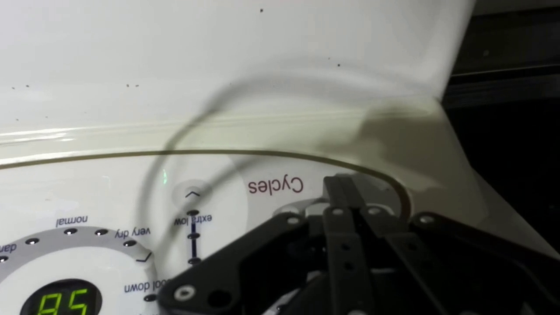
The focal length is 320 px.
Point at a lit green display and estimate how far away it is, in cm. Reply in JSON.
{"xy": [63, 302], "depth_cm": 14.7}
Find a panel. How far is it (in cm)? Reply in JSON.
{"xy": [210, 168], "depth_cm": 18.3}
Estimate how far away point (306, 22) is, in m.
0.181
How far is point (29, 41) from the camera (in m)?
0.166
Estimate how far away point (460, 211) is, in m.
0.177
